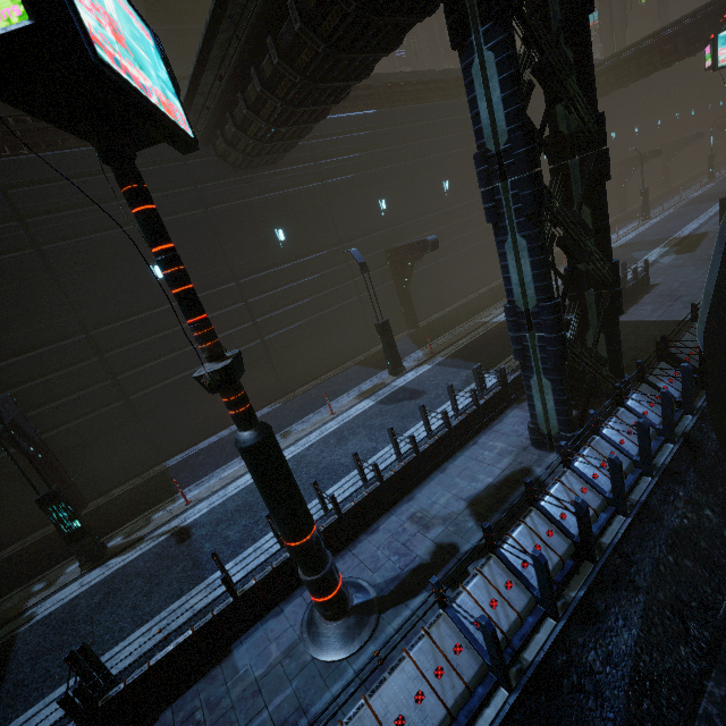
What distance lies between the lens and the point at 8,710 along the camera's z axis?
684cm

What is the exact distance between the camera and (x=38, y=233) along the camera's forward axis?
40.9 ft

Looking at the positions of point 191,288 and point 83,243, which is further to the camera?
point 83,243

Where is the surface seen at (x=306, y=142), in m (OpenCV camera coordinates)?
(-2.72, -10.70, 17.61)

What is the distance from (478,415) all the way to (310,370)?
1077 centimetres

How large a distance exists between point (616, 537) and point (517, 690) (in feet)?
9.91

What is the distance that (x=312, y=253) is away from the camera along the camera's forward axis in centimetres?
1873

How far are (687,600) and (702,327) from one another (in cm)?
800

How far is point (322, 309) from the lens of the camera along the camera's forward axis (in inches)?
744

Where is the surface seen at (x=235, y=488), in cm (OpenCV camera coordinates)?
(-408, 401, 1161)

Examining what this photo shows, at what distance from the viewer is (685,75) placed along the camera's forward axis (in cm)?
4331

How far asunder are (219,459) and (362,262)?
952 centimetres

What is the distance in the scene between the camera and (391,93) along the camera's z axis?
2094cm

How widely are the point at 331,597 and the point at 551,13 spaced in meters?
11.5

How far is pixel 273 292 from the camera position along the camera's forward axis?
17.3m

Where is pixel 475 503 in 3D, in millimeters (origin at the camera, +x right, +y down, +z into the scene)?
(2449, 3039, 7875)

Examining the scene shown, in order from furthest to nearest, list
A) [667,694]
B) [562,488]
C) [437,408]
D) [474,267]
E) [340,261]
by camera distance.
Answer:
[474,267] > [340,261] > [437,408] > [562,488] > [667,694]

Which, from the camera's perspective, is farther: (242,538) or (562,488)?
(242,538)

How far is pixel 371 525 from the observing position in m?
8.23

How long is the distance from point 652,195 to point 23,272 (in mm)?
55239

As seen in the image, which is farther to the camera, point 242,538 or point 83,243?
point 83,243

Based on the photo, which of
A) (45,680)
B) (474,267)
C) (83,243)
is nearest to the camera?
(45,680)

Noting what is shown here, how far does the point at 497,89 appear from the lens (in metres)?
6.03
